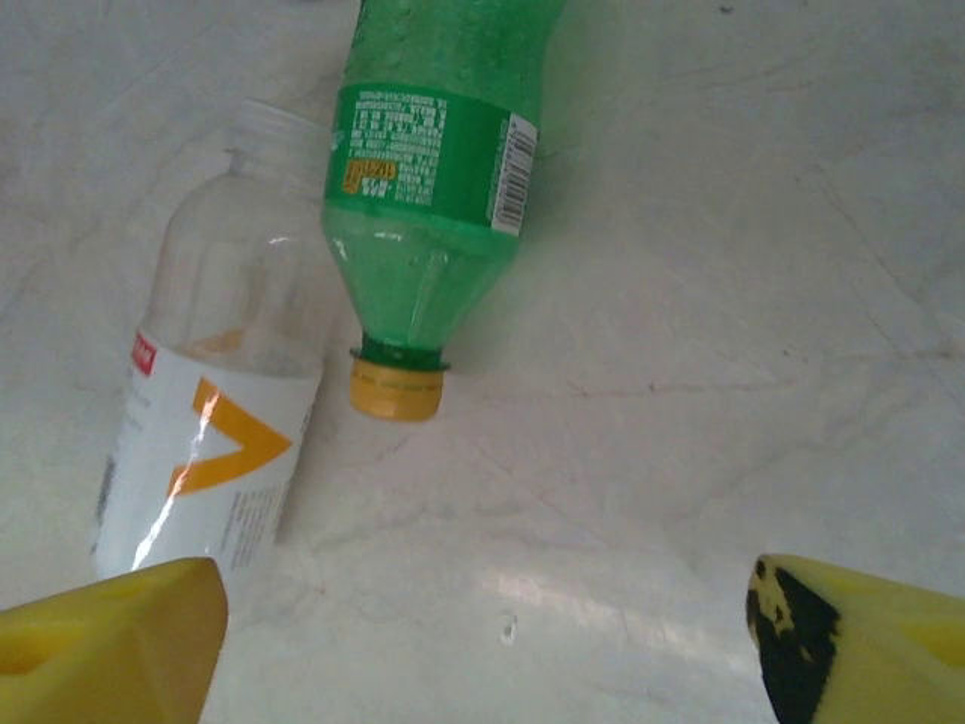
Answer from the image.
Camera's view: is rightward or leftward the way to push the green bottle at (x=438, y=116) so it ends up touching the labelled bottle at (x=229, y=343)? Answer: leftward
Rotate the picture 270 degrees clockwise. Does the labelled bottle at (x=229, y=343) end up above or below the green bottle at (x=438, y=116)? Answer: below
